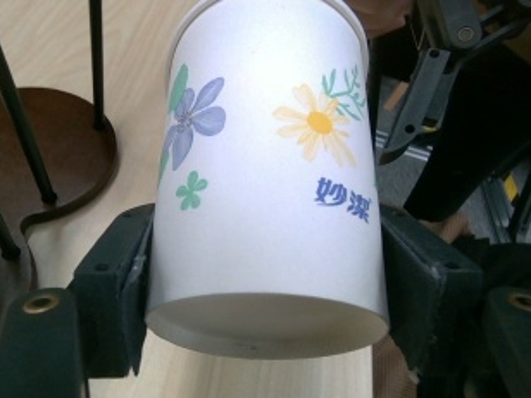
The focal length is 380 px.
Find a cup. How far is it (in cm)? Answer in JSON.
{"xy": [264, 173], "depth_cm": 6.9}
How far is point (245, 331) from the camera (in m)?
0.083
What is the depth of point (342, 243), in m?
0.069
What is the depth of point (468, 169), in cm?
41.9
